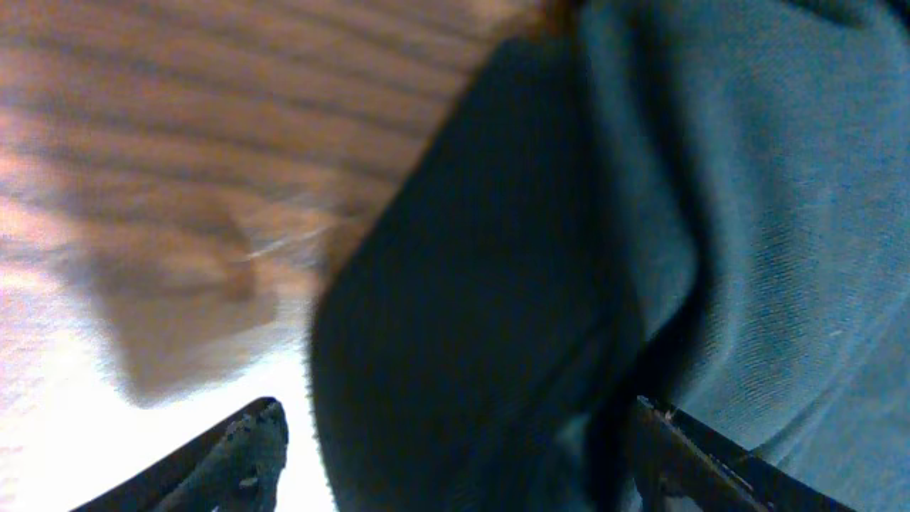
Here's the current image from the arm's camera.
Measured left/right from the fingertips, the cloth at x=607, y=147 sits 4.2 cm right.
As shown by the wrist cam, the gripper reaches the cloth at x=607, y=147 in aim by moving up.
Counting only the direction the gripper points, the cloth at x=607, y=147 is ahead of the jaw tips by 5.7 cm.
